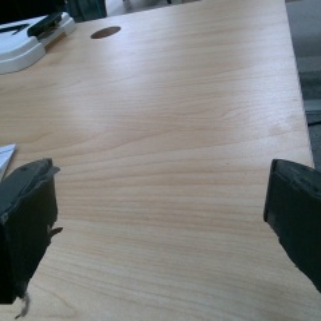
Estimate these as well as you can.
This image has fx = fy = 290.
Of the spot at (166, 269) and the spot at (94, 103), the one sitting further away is the spot at (94, 103).
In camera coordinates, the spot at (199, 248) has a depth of 138 millimetres.
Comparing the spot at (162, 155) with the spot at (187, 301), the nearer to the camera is the spot at (187, 301).
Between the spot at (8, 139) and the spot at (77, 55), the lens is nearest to the spot at (8, 139).
